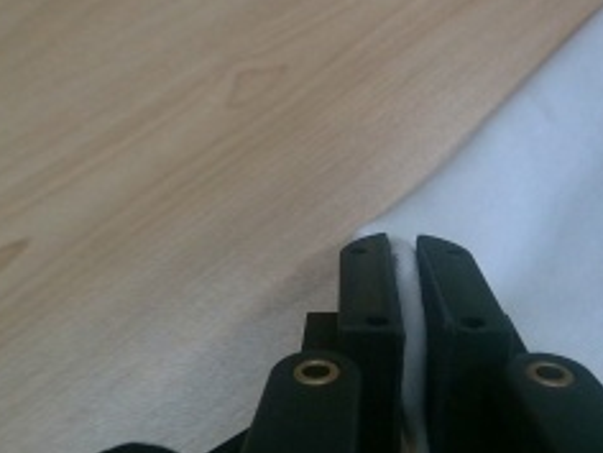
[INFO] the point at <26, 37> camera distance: 7.1 in
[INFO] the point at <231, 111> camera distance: 6.3 in
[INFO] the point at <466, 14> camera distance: 6.7 in
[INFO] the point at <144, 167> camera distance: 6.0 in
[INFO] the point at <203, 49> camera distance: 6.8 in
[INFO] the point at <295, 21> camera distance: 6.9 in
